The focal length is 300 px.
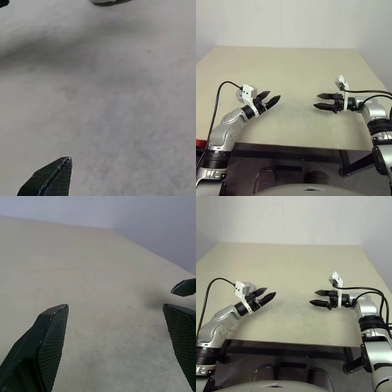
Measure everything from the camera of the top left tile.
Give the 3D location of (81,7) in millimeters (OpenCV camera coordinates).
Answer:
(-18, -101, 344)

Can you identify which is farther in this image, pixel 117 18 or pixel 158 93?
pixel 117 18

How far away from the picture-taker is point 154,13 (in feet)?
0.906

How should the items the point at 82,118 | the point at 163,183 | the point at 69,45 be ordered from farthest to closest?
1. the point at 69,45
2. the point at 82,118
3. the point at 163,183

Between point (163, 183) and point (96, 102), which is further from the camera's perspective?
point (96, 102)

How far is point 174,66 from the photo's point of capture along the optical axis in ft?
0.703

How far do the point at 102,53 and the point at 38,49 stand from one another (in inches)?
3.14

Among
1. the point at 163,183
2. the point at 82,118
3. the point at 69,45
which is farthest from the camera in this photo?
the point at 69,45

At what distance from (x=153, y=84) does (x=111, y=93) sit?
3.2 cm

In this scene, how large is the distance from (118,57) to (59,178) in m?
0.173

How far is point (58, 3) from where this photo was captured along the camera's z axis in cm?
37.5

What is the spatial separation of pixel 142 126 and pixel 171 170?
38 mm

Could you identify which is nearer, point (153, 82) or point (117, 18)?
point (153, 82)

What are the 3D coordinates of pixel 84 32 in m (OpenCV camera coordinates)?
(-0.012, -0.064, 0.301)

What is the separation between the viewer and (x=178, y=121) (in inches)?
7.01

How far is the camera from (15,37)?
357mm

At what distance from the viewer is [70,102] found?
233 mm

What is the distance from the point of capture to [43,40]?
0.322m

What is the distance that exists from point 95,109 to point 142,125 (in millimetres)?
43

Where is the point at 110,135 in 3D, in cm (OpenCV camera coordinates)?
(0.8, 2.4, 19.2)

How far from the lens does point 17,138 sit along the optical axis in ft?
0.745

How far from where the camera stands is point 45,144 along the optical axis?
210 millimetres

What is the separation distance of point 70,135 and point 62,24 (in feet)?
0.535
